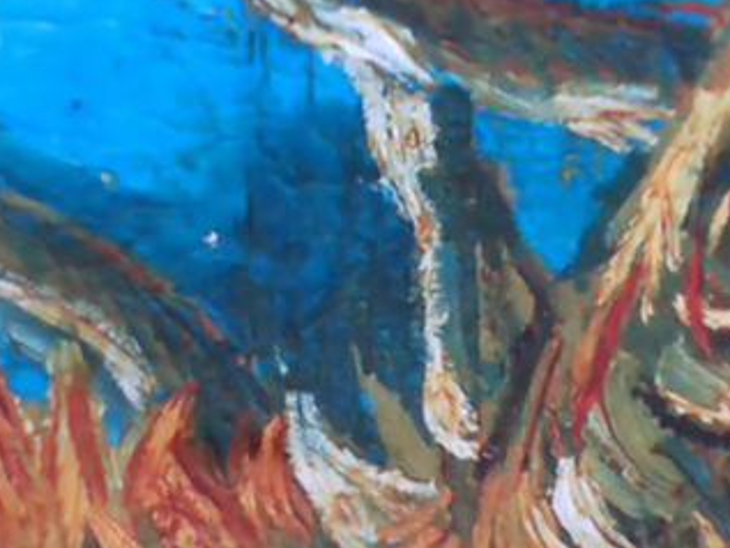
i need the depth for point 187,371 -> Roughly 316 mm from the viewpoint.
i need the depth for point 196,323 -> Roughly 316 mm from the viewpoint.
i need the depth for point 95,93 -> Roughly 314 mm from the viewpoint.
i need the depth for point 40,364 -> Roughly 317 mm from the viewpoint.
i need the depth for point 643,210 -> Roughly 312 mm from the viewpoint.
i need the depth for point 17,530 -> Roughly 319 mm from the viewpoint.
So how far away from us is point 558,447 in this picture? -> Roughly 312 mm from the viewpoint.
